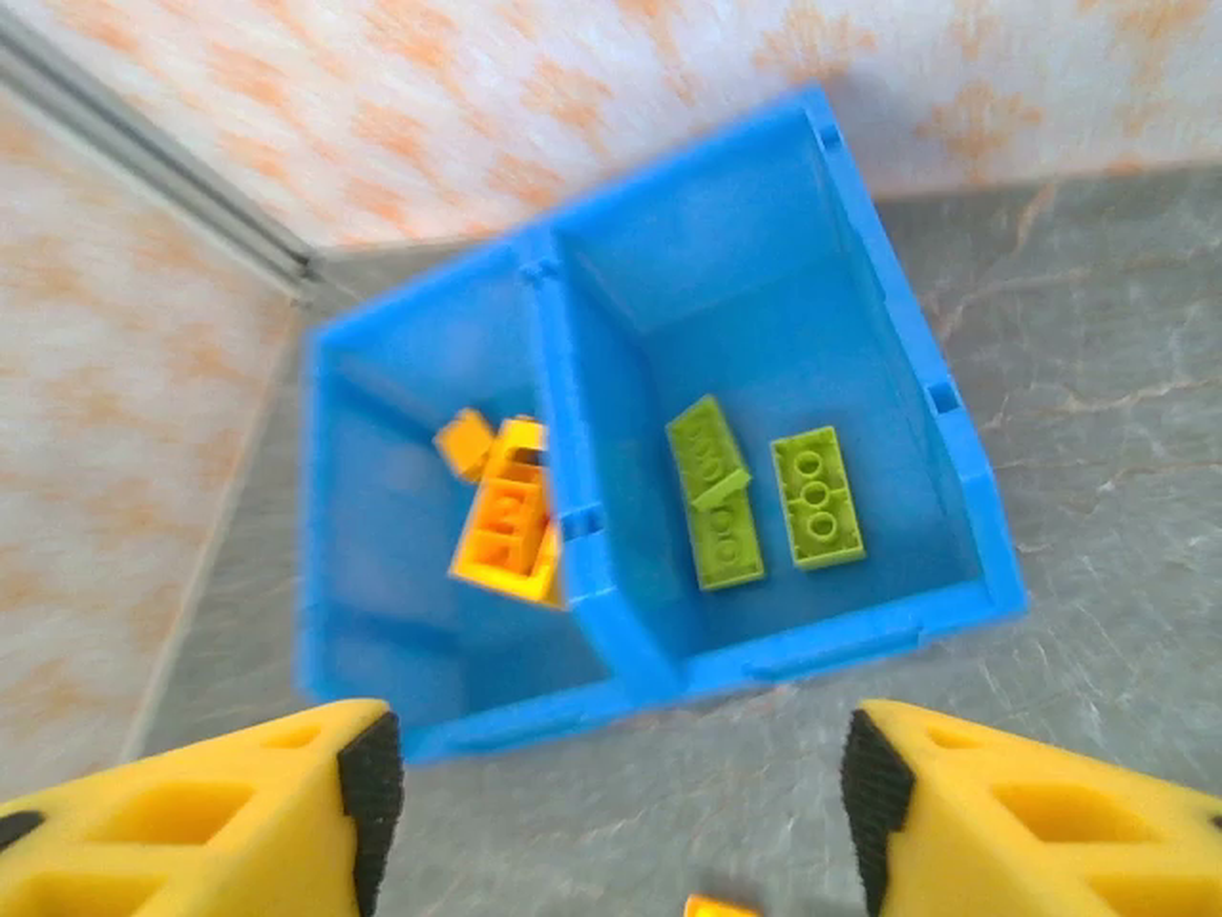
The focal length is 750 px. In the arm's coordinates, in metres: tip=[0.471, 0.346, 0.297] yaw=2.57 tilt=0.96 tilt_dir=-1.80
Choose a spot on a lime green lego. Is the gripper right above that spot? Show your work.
Lime green lego: at (821, 520)
Where the gripper would land: (901, 774)
Gap right in the image ≈ -0.017 m
Gap up in the image ≈ 0.112 m
Image right, in the arm's axes = (cos(yaw), sin(yaw)) = (cos(2.57), sin(2.57)) = (-0.841, 0.541)
Image up, in the arm's axes = (-sin(yaw), cos(yaw)) = (-0.541, -0.841)
Move = gap right × image right + gap up × image up = -0.017 × (-0.841, 0.541) + 0.112 × (-0.541, -0.841) = (-0.046, -0.103) m
Target = tip + move = (0.471, 0.346) + (-0.046, -0.103) = (0.425, 0.243) m
Distance to move = √((-0.046)² + (-0.103)²) = 0.113 m
Lined up (within 0.02 m)? 0.113 ≥ 0.02, so no
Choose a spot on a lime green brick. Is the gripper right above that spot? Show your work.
Lime green brick: at (722, 533)
Where the gripper would land: (901, 774)
Gap right in the image ≈ -0.067 m
Gap up in the image ≈ 0.114 m
Image right, in the arm's axes = (cos(yaw), sin(yaw)) = (cos(2.57), sin(2.57)) = (-0.841, 0.541)
Image up, in the arm's axes = (-sin(yaw), cos(yaw)) = (-0.541, -0.841)
Move = gap right × image right + gap up × image up = -0.067 × (-0.841, 0.541) + 0.114 × (-0.541, -0.841) = (-0.005, -0.132) m
Target = tip + move = (0.471, 0.346) + (-0.005, -0.132) = (0.466, 0.214) m
Distance to move = √((-0.005)² + (-0.132)²) = 0.132 m
Lined up (within 0.02 m)? 0.132 ≥ 0.02, so no
